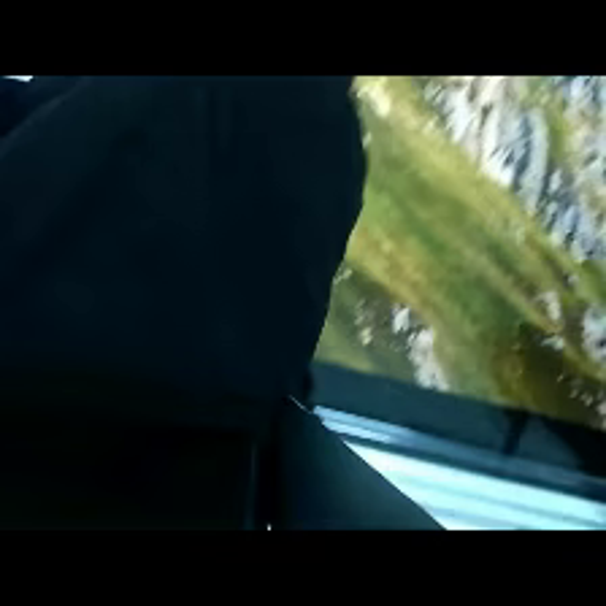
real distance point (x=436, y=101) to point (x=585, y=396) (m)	0.259
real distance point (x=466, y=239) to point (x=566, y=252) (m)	0.078
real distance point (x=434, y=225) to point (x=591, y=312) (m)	0.144
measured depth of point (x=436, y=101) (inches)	17.2
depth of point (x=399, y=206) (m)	0.450
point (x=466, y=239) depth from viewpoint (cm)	45.9
